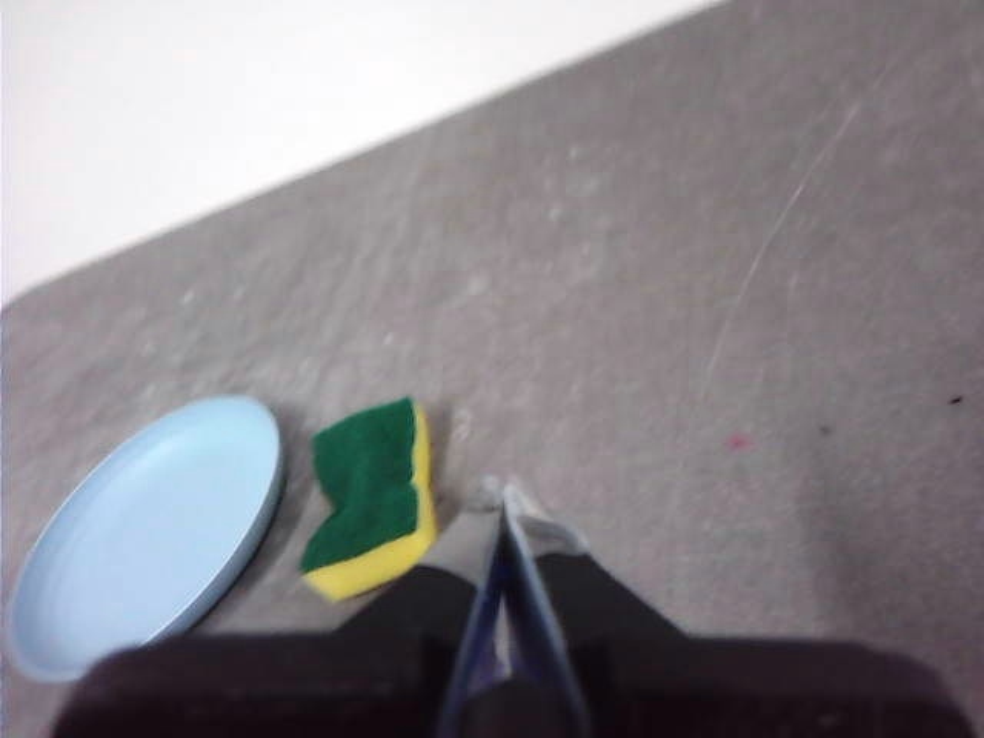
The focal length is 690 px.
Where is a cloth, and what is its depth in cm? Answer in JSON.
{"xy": [369, 497], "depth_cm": 35.1}
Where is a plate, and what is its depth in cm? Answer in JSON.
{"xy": [145, 529], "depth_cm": 46.6}
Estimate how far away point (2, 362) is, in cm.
81.1
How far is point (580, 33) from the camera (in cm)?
69.6
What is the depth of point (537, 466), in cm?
36.5
